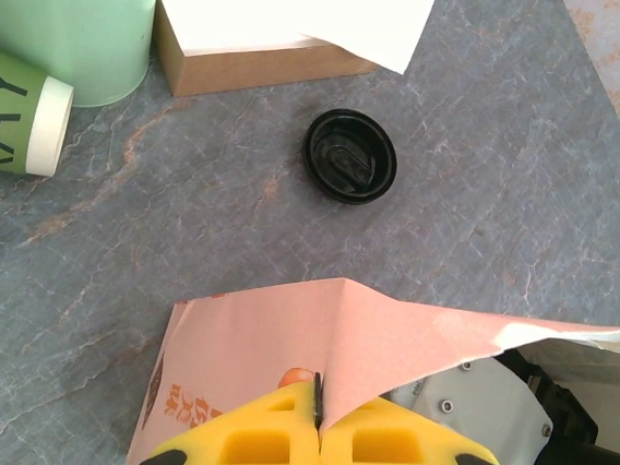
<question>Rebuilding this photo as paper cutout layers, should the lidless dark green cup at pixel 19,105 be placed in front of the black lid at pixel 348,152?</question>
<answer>yes</answer>
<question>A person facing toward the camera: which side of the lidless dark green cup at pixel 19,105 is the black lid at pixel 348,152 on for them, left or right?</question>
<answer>left</answer>
